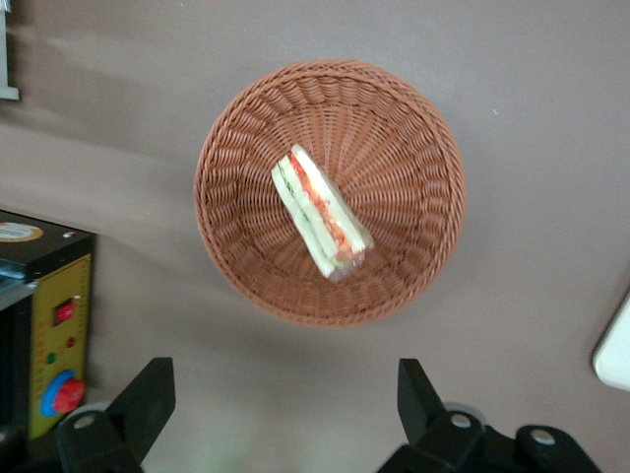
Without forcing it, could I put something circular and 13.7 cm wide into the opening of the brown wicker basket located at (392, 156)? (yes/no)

yes

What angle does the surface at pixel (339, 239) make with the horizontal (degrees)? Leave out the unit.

42

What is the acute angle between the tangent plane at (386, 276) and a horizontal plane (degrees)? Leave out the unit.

53

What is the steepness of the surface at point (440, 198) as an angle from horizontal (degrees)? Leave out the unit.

60

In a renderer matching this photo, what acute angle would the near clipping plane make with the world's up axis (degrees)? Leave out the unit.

73

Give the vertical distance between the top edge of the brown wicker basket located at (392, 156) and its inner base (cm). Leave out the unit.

4.2

